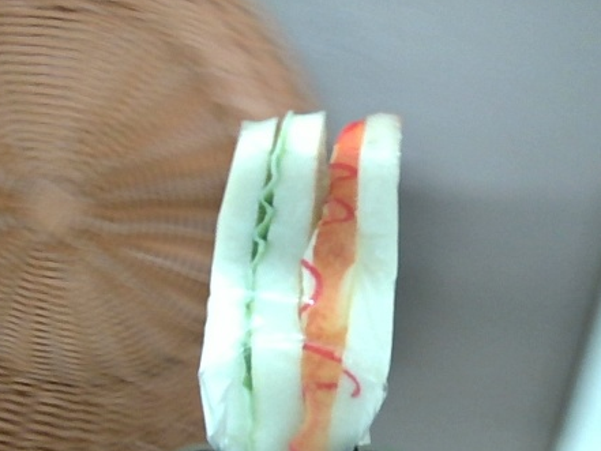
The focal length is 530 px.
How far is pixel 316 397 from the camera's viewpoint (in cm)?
11.6

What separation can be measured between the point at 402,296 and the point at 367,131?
175 mm

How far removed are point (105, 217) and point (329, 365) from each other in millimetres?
217

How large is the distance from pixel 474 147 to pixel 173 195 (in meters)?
0.166

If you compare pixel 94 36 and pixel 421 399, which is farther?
pixel 421 399

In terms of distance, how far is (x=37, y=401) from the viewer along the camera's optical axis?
1.028 feet

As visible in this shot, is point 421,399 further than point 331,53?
Yes

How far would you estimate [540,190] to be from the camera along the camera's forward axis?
11.23 inches

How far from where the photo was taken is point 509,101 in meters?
0.278

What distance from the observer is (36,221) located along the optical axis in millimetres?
303

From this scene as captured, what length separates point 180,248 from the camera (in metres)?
0.299

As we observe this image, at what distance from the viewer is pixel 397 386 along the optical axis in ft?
1.036

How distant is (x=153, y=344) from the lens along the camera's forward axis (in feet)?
1.015

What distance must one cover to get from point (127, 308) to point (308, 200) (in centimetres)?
20.8

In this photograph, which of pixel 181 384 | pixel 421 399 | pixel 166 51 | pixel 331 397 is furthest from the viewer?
pixel 421 399

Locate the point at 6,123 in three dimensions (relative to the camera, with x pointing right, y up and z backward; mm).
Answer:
(-157, 54, -295)

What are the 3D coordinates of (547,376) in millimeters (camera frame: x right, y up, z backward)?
(150, -92, -306)

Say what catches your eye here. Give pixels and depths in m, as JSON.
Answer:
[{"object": "sandwich", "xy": [304, 326], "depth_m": 0.121}, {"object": "basket", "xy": [33, 230], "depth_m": 0.304}]
